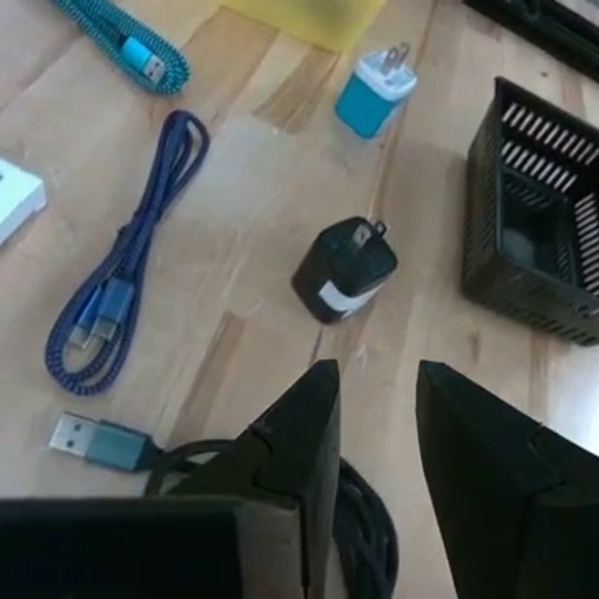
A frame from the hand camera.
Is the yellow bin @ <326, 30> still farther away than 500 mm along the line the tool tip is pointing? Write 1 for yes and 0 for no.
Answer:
0
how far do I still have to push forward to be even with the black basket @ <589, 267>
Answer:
The black basket @ <589, 267>: 23.6 cm.
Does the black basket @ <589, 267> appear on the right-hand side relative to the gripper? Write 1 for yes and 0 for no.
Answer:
1
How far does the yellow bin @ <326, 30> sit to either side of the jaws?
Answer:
1.8 cm to the left, more or less.
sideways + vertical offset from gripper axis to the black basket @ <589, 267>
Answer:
You'd move 15.2 cm to the right and 4.9 cm down.
